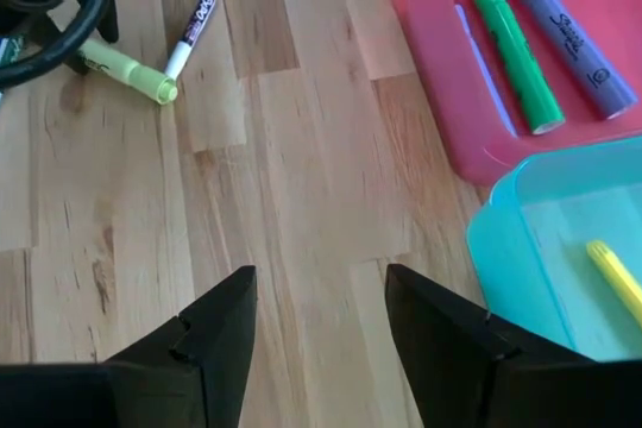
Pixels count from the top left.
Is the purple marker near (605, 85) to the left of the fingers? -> No.
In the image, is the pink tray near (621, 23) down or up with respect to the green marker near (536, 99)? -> up
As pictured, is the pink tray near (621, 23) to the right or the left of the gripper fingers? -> right
